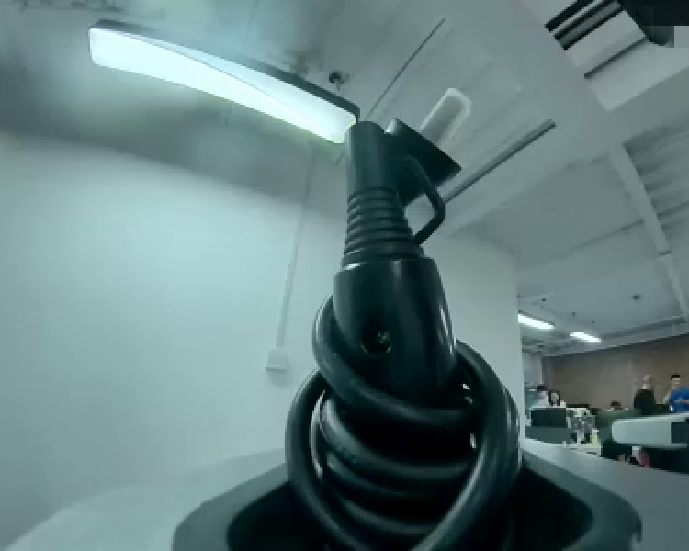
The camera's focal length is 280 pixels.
lens-to-black hair dryer @ column 397, row 447 distance	0.08 m
point column 598, row 114 distance from viewpoint	0.88 m
point column 337, row 173 z-depth	1.86 m
point column 195, row 368 camera distance	1.13 m
point column 568, row 180 camera distance	1.58 m
the black hair dryer @ column 397, row 447 distance from point column 598, row 114	1.63 m
farther target (point column 610, row 324, point column 245, row 278)	point column 610, row 324
